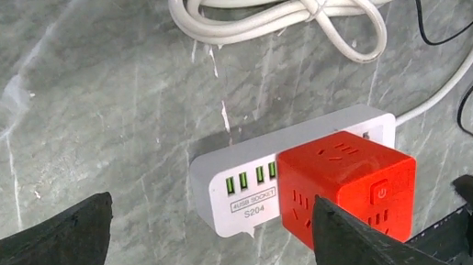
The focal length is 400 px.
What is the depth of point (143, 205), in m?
0.260
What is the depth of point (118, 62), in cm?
22.3
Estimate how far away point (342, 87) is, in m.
0.305
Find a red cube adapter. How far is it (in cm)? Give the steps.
Location: (343, 168)
Edge pixels: (280, 194), (413, 182)
Span in the image = sqrt((413 - 280)^2 + (194 - 182)^2) = 134 px
Physical span: about 8.0 cm
Distance from the camera = focal length * physical span / span in the image = 400 * 8.0 / 134 = 23.9 cm
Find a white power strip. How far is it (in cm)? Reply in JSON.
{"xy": [234, 171], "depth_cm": 24.8}
